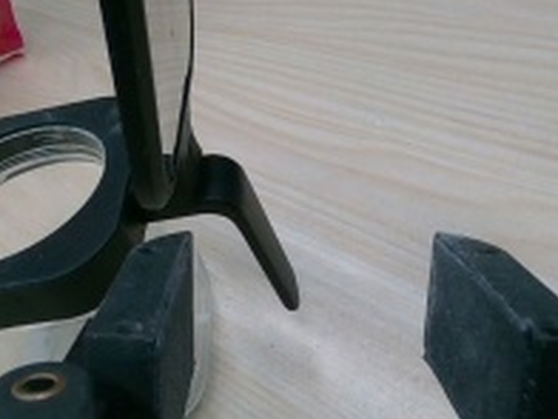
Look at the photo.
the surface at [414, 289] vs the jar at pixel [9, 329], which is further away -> surface at [414, 289]
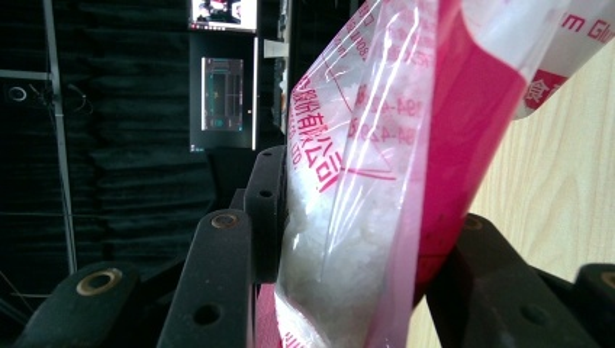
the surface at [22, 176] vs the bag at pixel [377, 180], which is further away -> surface at [22, 176]
